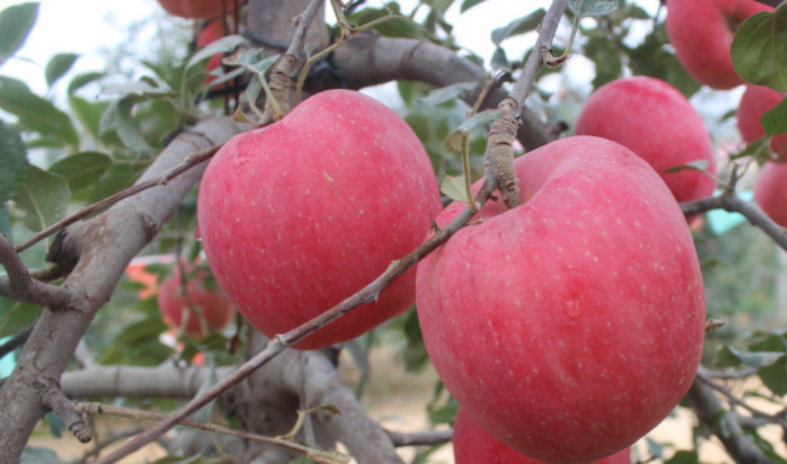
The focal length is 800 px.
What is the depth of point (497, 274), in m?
0.246
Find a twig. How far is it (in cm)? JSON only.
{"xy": [120, 197], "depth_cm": 29.0}
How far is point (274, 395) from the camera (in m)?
0.489
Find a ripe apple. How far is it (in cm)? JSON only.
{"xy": [318, 214], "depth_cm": 28.6}
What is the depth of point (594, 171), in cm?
25.8
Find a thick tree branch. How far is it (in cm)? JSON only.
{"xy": [423, 68], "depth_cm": 44.7}
